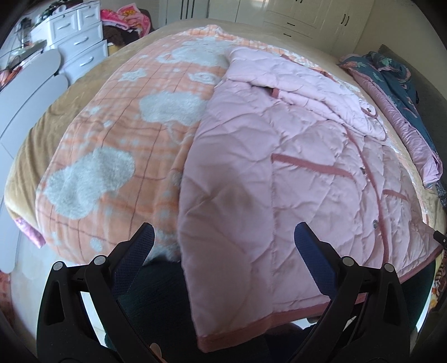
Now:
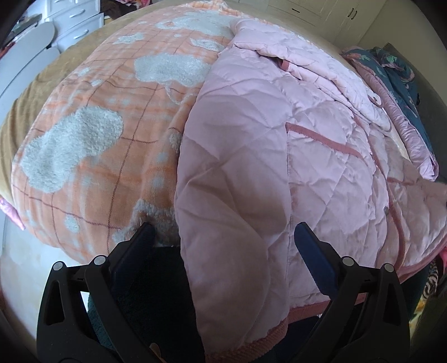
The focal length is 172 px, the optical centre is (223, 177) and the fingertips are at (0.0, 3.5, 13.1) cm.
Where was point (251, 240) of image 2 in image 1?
[236, 256]
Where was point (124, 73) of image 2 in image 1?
[131, 113]
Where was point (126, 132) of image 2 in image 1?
[137, 170]
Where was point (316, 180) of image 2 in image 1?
[298, 203]
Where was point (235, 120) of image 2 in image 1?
[224, 159]
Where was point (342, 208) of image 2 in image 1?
[324, 226]
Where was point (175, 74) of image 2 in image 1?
[176, 114]
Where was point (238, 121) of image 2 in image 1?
[226, 159]
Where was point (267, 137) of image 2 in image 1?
[252, 170]
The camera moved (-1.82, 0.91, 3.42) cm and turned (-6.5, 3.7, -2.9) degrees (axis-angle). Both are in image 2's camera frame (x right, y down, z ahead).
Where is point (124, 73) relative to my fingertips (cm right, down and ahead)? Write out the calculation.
Same point in image 1: (131, 113)
Lens distortion: too large to triangulate
Depth ≈ 17.6 cm
Right of the camera ≈ -13.7 cm
Down from the camera ≈ -14.4 cm
Offset = (right, down, depth) - fingertips = (-13.7, -14.4, 17.6) - (0.0, 3.5, 13.1) = (-13.7, -17.9, 4.5) cm
If I closed now, would that point be between the fingertips? no
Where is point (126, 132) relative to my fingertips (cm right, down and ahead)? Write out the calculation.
Same point in image 1: (137, 170)
Lens distortion: too large to triangulate
Depth ≈ 13.9 cm
Right of the camera ≈ -9.1 cm
Down from the camera ≈ -4.3 cm
Offset = (right, down, depth) - fingertips = (-9.1, -4.3, 13.9) - (0.0, 3.5, 13.1) = (-9.1, -7.8, 0.8) cm
If I closed now, would that point be between the fingertips? no
